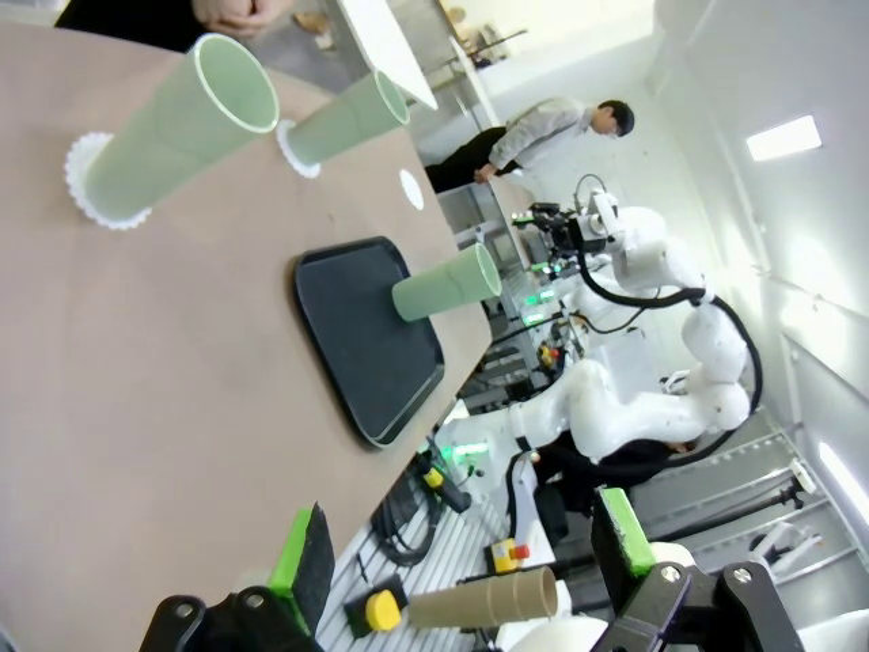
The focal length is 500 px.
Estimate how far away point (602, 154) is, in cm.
491.9
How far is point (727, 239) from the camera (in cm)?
431.0
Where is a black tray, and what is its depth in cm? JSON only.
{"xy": [356, 340], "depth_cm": 65.0}
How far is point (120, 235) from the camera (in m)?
0.352
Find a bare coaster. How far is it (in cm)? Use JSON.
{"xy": [412, 189], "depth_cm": 108.1}
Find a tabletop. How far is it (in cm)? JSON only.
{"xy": [163, 394], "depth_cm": 35.3}
